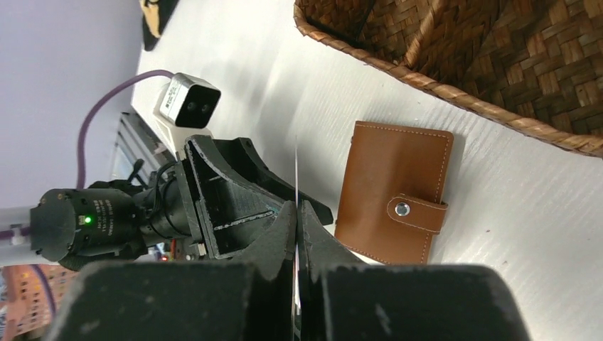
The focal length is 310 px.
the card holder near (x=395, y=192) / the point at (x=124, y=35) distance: 59.3 cm
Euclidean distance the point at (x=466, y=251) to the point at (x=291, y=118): 19.6 cm
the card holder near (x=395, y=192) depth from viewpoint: 22.5 cm
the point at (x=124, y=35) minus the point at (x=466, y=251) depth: 36.6 cm
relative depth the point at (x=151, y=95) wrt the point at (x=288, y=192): 28.0 cm
